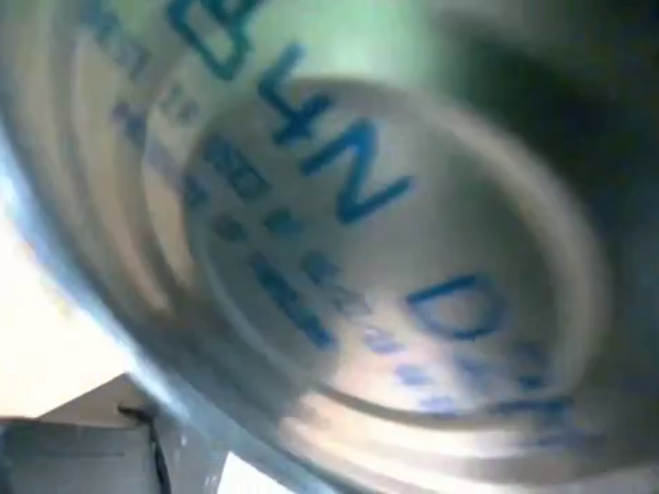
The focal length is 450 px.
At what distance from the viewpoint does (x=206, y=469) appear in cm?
7.8

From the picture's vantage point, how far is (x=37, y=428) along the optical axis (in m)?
0.039

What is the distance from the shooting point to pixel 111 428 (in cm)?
5.0

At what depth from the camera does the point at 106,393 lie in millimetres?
63

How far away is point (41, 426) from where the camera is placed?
0.039 metres

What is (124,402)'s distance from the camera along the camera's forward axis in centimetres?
6.1
